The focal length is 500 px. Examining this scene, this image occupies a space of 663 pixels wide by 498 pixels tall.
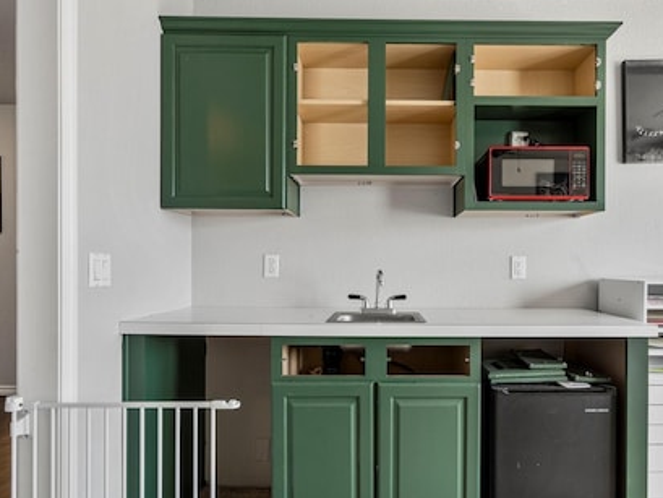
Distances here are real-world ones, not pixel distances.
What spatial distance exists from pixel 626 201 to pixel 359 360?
5.37 feet

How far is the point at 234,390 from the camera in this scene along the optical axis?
2659mm

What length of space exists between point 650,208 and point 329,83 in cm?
179

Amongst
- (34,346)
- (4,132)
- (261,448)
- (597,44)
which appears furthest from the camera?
(4,132)

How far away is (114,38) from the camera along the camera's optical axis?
1.96 metres

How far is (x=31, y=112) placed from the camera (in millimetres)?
1678

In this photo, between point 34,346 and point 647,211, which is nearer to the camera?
point 34,346

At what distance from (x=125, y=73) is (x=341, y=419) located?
1.56 m

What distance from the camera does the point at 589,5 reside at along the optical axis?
252cm

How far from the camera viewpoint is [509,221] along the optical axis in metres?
2.54

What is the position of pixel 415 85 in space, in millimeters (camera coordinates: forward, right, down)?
(2540, 437, -829)

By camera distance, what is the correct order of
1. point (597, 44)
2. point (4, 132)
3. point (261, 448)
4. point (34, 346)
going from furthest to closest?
point (4, 132) → point (261, 448) → point (597, 44) → point (34, 346)

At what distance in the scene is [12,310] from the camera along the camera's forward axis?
16.2ft

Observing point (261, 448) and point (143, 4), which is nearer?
point (143, 4)

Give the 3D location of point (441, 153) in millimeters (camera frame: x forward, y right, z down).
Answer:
(2543, 573, -490)

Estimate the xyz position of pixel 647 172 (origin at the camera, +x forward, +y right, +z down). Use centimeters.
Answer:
(247, 166, -40)

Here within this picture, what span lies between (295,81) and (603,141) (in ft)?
4.67

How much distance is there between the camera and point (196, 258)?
269 centimetres

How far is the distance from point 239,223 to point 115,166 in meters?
0.81

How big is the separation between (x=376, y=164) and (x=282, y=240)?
27.3 inches

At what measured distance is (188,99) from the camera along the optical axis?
2.34m

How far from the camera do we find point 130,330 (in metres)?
1.95
